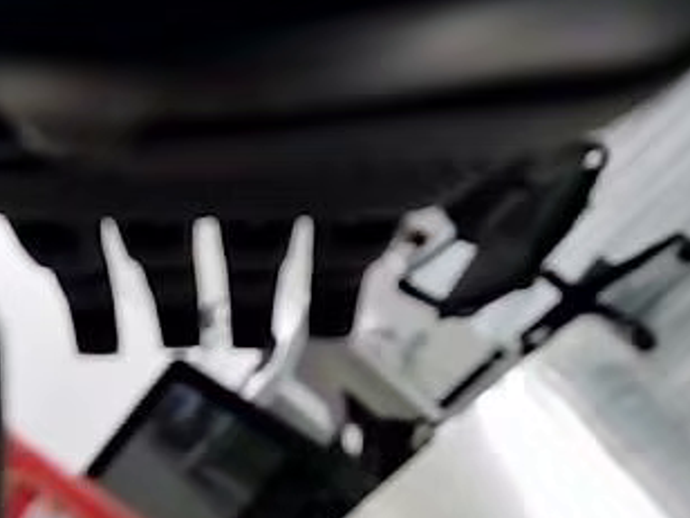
how far away is the surface at <610, 501> from the camera in this shot
I need it in inches.
11.6

Which object has the greater depth, the surface at <16, 485> or the surface at <19, 108>?
surface at <16, 485>

Estimate the true distance between the surface at <610, 501> and the surface at <19, 108>. I need it in inches.
11.7

How far is the surface at <1, 492> located from the surface at <597, 117>? I need it in inches.
3.0

From the surface at <16, 485>, how far is the surface at <408, 54>? I need it in inches.
4.5

